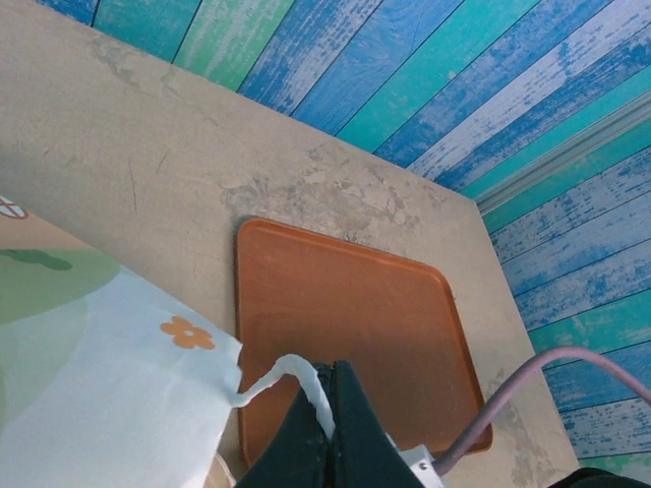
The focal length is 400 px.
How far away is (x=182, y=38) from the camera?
49.5cm

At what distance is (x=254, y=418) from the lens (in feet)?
1.150

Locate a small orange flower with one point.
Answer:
(183, 332)

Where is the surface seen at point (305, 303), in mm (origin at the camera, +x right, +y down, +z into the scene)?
(-24, 67, 449)

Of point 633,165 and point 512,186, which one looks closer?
point 633,165

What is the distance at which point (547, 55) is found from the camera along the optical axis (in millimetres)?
624

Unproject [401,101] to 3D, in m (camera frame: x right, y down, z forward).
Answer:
(0.122, -0.237, 0.654)

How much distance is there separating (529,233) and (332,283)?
585mm

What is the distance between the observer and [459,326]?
2.011 ft

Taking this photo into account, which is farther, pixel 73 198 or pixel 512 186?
pixel 512 186

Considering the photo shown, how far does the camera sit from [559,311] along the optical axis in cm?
79.2

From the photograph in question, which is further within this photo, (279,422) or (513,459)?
(513,459)

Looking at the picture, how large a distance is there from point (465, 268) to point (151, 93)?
0.583 metres

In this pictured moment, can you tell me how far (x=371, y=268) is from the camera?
0.553 metres

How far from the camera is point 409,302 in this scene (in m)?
0.572

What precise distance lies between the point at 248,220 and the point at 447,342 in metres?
0.344

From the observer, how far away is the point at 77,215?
33.9 cm

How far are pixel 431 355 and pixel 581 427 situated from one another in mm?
415
